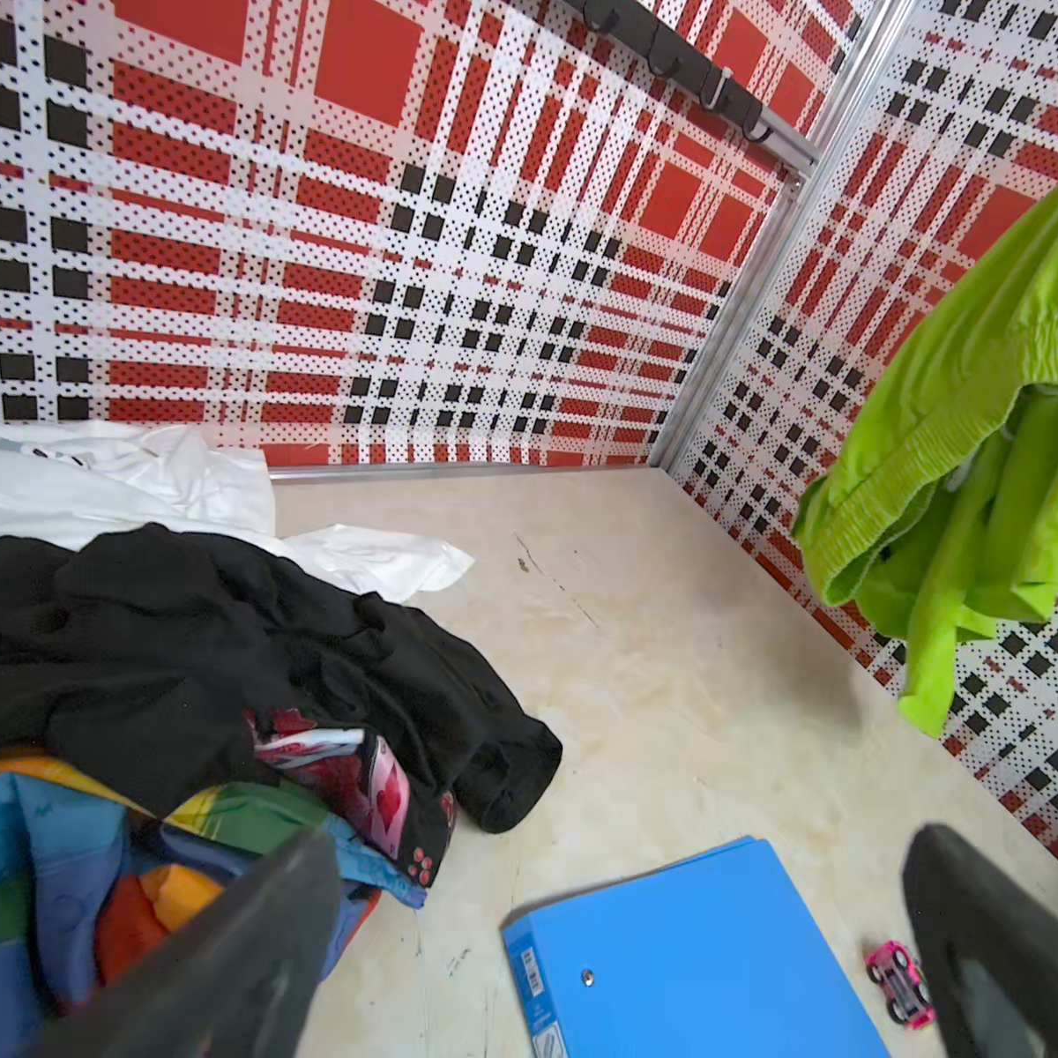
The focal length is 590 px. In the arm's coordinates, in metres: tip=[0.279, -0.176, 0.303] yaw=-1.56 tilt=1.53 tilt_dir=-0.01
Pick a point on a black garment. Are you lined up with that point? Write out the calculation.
Black garment: pixel (117, 659)
Going straight down, the gripper lands: below the picture
Error right in the picture ≈ -0.156 m
Error up in the picture ≈ 0.126 m
Picture right, in the arm's axes = (cos(yaw), sin(yaw)) = (cos(-1.56), sin(-1.56)) = (0.011, -1.000)
Picture up, in the arm's axes = (-sin(yaw), cos(yaw)) = (1.000, 0.011)
Move = error right * picture right + error up * picture up = -0.156 * (0.011, -1.000) + 0.126 * (1.000, 0.011) = (0.124, 0.157) m
Goal = tip + move = (0.279, -0.176) + (0.124, 0.157) = (0.403, -0.019) m
Length of the move = sqrt(0.124^2 + 0.157^2) = 0.200 m
Lined up (within 0.02 m)? 0.200 >= 0.02, so no
